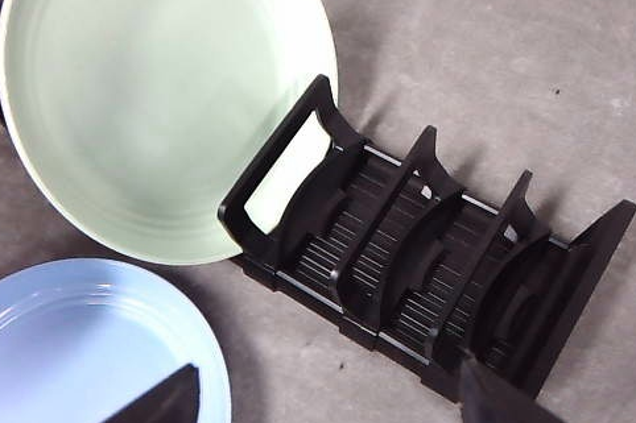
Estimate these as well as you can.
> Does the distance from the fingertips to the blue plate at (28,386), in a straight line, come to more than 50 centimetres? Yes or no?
no
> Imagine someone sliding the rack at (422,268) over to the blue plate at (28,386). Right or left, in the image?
left
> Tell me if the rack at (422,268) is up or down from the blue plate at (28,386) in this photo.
up
